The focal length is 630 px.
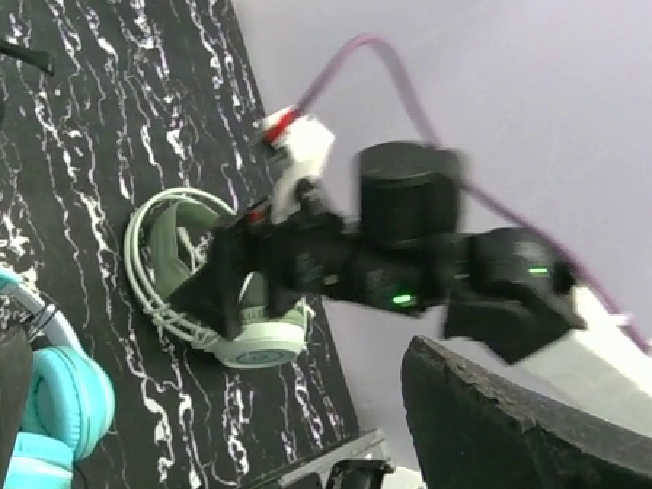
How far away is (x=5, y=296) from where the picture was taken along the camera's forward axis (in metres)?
0.493

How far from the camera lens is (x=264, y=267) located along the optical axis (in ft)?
1.556

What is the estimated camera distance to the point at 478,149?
86.4 cm

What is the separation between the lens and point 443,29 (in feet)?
2.933

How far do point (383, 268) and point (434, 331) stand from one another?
46.4cm

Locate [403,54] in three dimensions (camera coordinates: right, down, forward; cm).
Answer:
(10.5, -26.6, 92.1)

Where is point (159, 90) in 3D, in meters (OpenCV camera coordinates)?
(-0.210, -0.194, 0.777)

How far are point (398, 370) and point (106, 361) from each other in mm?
461

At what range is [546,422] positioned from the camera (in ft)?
0.318

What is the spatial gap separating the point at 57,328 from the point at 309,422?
0.410 m

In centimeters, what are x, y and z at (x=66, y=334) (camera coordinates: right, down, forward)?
(-20.9, 7.2, 48.0)

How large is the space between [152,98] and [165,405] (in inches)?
14.92

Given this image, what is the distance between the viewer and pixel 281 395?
77.5 cm

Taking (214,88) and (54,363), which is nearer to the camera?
(54,363)

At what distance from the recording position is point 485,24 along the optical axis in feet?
2.842

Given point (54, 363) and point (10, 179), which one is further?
point (10, 179)

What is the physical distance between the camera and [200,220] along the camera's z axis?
2.356 feet

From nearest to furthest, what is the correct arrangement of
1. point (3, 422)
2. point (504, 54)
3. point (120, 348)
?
point (3, 422)
point (120, 348)
point (504, 54)

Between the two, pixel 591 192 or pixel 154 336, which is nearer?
pixel 154 336

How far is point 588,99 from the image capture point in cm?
80.1

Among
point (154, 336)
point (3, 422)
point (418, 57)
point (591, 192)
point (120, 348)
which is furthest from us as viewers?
point (418, 57)

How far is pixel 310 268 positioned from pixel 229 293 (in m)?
0.065

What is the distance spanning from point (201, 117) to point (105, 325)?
1.201 feet
